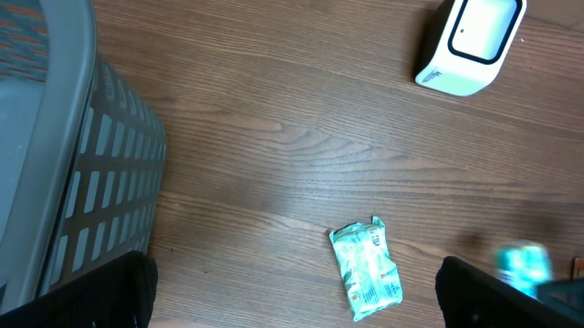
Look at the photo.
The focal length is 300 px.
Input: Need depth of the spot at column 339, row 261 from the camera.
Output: 15.4 inches.
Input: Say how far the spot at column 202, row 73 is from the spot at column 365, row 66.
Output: 9.0 inches.
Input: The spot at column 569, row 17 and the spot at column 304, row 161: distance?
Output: 18.7 inches.
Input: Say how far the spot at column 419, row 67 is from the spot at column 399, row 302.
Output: 12.7 inches.
